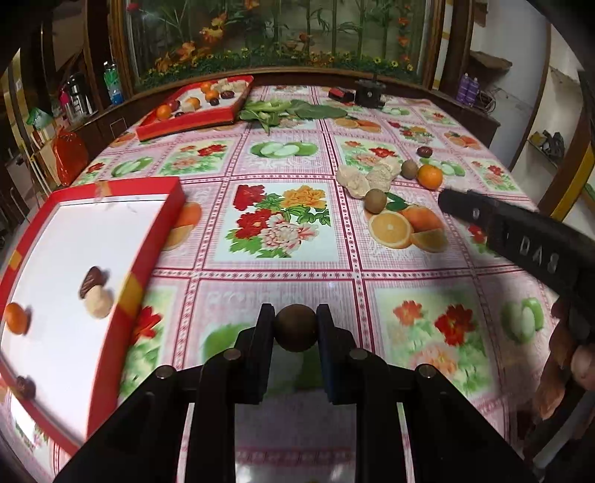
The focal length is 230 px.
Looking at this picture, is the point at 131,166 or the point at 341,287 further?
the point at 131,166

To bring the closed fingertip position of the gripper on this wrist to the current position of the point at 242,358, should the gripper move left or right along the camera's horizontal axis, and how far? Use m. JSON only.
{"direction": "left", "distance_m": 0.019}

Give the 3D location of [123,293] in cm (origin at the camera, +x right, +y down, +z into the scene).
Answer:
(-11.4, 2.8, 12.0)

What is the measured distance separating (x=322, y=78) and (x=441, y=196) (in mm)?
1186

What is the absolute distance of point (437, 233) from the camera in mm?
196

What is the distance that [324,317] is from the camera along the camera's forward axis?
0.107m

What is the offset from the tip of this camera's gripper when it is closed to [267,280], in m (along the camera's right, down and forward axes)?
(-0.019, -0.014, 0.033)

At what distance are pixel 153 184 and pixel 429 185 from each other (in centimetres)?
31.1

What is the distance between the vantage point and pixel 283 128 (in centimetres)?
32.3

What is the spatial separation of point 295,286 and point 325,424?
96 millimetres

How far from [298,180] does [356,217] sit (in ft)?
0.249

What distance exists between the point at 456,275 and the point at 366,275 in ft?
0.297

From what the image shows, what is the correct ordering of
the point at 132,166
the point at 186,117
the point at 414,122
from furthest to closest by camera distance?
the point at 414,122 → the point at 186,117 → the point at 132,166

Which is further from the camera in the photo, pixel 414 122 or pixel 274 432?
pixel 414 122

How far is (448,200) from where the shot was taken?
0.125 m

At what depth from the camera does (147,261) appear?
153 millimetres

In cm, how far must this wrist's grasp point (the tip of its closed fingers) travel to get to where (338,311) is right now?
3.5

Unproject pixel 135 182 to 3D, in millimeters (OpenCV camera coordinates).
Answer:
(-174, -75, 198)

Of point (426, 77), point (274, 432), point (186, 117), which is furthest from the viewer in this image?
point (426, 77)

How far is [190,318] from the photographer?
0.467 ft

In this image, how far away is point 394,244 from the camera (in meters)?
0.186

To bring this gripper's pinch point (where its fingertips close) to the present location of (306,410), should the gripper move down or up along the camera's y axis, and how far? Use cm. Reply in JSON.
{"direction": "down", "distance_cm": 5.7}

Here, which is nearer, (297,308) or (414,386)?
(414,386)

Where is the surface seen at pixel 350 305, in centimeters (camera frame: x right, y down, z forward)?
(3.8, 3.7, 15.1)

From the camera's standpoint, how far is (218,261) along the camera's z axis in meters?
0.172

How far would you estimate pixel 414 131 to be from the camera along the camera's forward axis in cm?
36.1

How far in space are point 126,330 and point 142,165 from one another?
0.261m
